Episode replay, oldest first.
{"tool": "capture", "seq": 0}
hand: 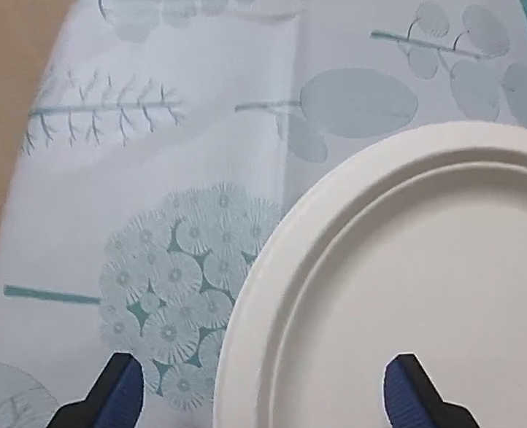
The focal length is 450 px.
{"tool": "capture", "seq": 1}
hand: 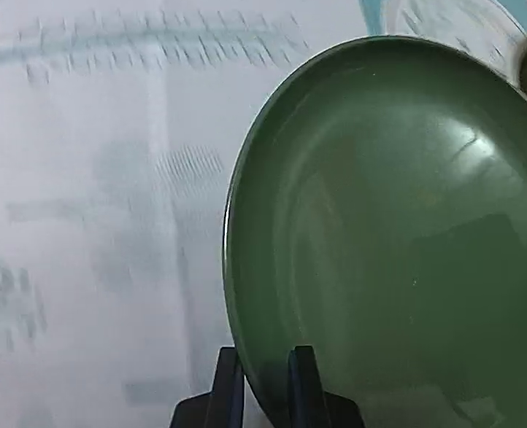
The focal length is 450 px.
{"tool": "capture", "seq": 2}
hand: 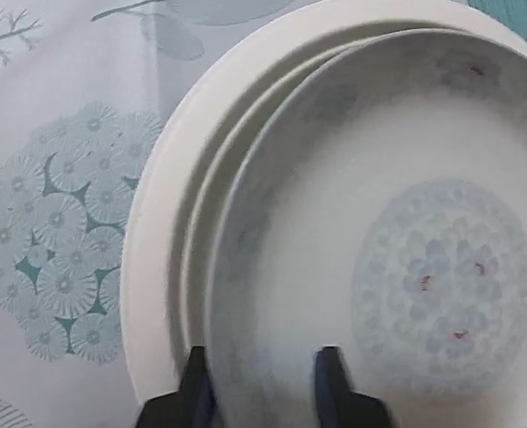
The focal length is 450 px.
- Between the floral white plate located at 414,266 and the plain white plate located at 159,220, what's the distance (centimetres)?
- 8.6 cm
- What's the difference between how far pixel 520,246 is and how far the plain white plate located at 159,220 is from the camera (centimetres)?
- 2.9 cm
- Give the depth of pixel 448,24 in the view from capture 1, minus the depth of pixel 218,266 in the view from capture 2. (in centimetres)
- 20.0 cm
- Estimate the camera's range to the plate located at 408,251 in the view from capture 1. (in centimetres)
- 15.3 cm
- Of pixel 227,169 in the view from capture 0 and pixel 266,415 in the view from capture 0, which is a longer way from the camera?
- pixel 227,169 in the view from capture 0
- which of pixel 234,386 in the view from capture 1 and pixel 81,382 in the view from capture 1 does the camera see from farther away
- pixel 81,382 in the view from capture 1
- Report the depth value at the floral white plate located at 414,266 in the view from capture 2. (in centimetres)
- 14.7 cm
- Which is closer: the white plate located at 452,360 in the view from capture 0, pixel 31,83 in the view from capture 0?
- the white plate located at 452,360 in the view from capture 0
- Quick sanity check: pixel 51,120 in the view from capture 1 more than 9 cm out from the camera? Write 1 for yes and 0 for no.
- 1
